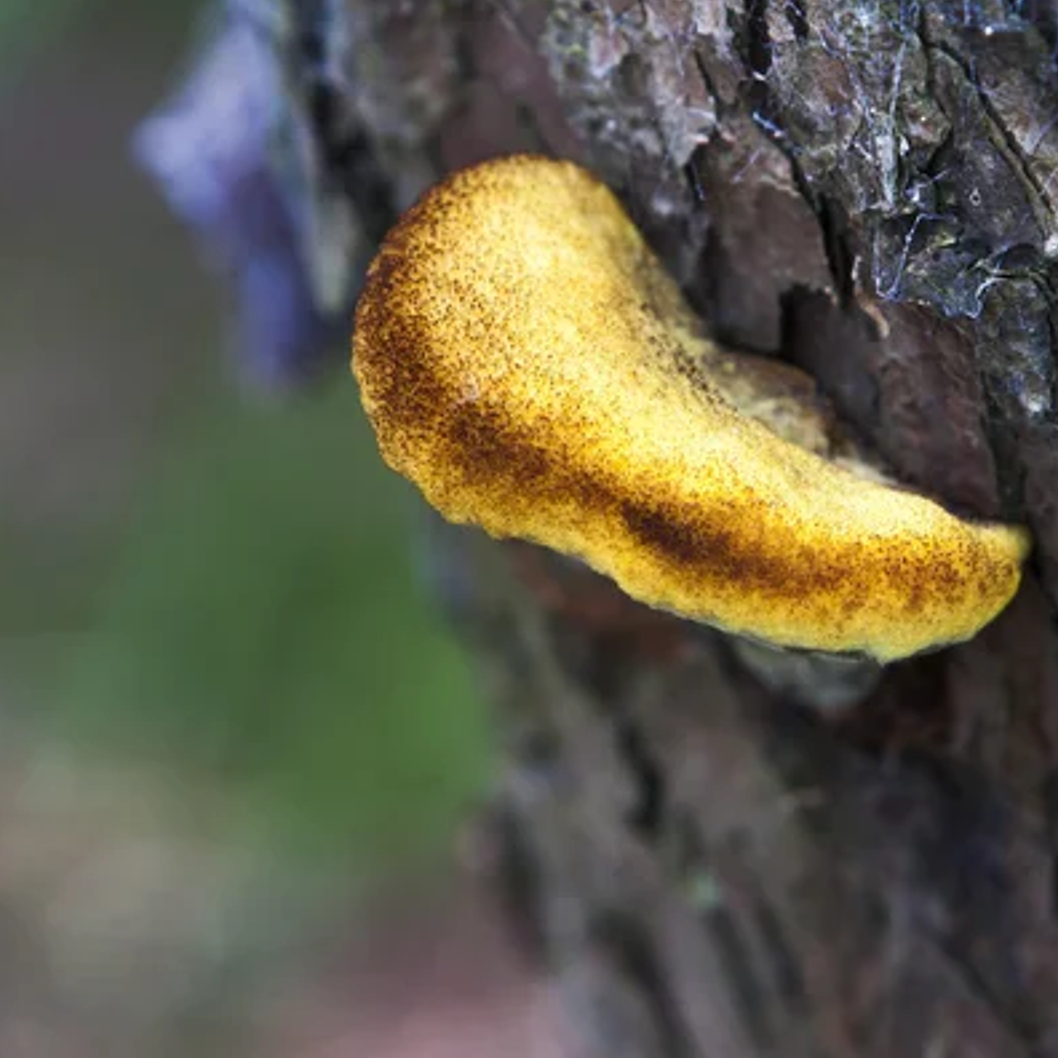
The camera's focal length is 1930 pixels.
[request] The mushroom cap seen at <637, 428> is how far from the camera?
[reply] The depth is 20.7 cm.
